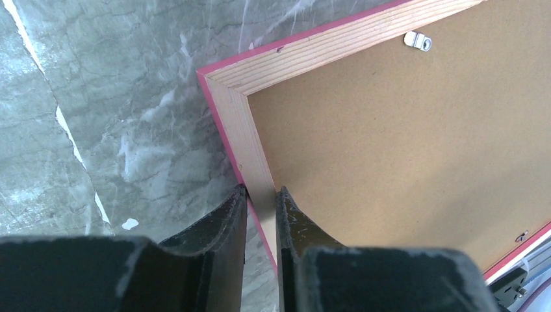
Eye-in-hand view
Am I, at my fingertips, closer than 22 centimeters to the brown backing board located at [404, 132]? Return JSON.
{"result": true}
